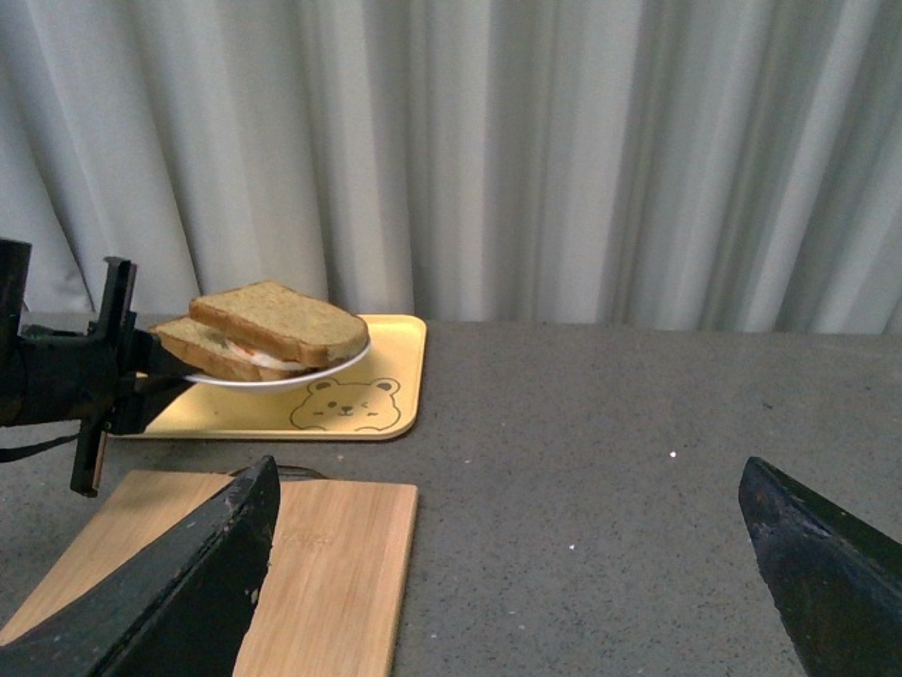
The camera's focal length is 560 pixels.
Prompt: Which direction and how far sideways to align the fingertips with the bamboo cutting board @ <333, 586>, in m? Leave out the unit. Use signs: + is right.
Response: -0.086

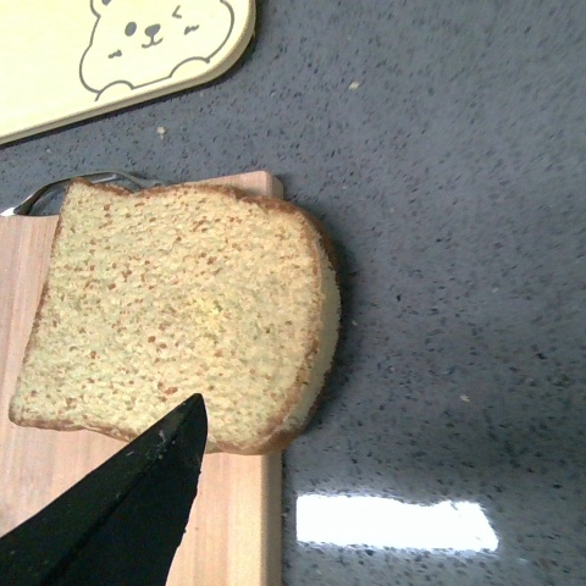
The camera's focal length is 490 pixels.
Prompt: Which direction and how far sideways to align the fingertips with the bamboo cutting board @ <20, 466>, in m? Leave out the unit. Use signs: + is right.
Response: -0.170

